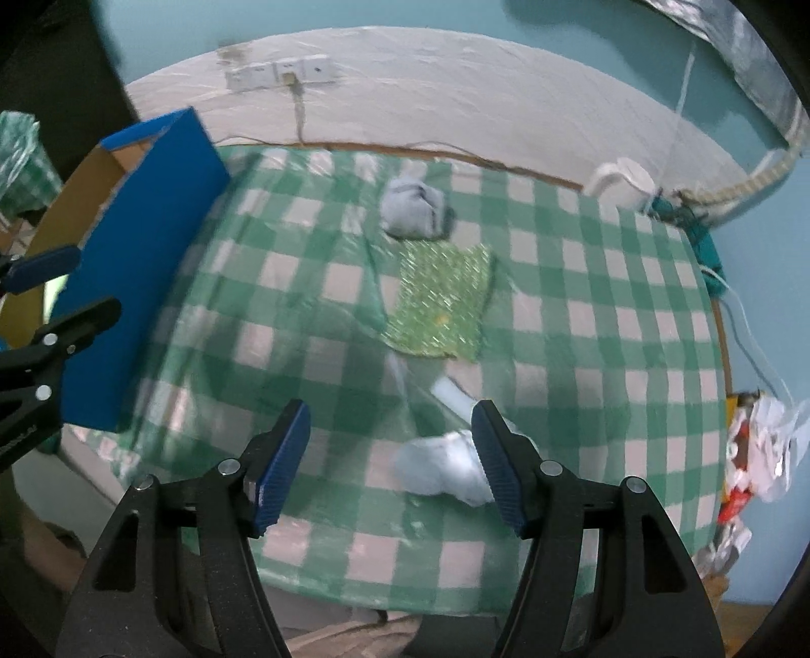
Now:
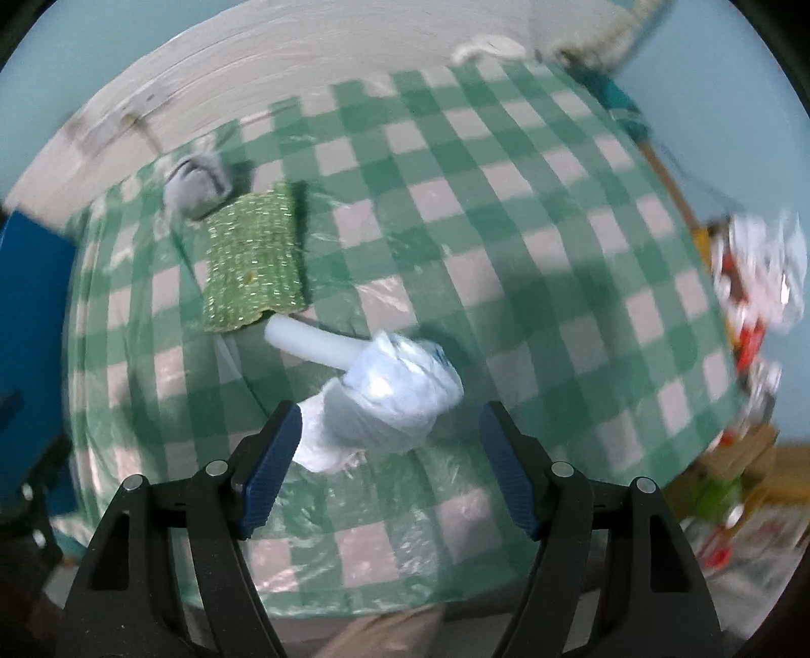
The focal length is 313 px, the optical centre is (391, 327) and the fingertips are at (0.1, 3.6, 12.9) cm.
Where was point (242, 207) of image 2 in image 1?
[444, 252]
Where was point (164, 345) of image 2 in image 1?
[326, 332]
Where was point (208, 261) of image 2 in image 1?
[402, 283]
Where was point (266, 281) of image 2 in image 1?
[455, 329]
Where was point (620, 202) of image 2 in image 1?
[691, 367]
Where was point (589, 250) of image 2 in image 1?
[660, 396]
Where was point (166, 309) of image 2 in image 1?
[338, 301]
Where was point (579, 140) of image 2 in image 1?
[681, 309]
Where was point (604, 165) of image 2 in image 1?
[690, 335]
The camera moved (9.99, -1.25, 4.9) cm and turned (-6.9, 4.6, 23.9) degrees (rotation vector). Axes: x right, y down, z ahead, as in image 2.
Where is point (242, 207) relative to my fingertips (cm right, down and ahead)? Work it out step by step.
In image 1: (444, 252)
Lens distortion: too large to triangulate
Depth by eye ≈ 20.7 cm
Right of the camera ≈ -11.4 cm
Down from the camera ≈ -9.2 cm
Offset = (right, down, depth) - fingertips = (-11.4, -9.2, 20.7) - (0.1, 3.6, 12.9) = (-11.5, -12.8, 7.8) cm
Is that point where the fingertips would close? no
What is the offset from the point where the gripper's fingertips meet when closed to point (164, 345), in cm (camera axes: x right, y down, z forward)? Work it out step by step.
In image 1: (326, 332)
Lens distortion: too large to triangulate
Depth by eye ≈ 18.8 cm
Right of the camera ≈ -16.9 cm
Down from the camera ≈ 1.3 cm
Offset = (right, down, depth) - fingertips = (-16.9, 1.3, 18.8) - (0.1, 3.6, 12.9) = (-17.0, -2.3, 5.9) cm
Is that point where the fingertips would close? no
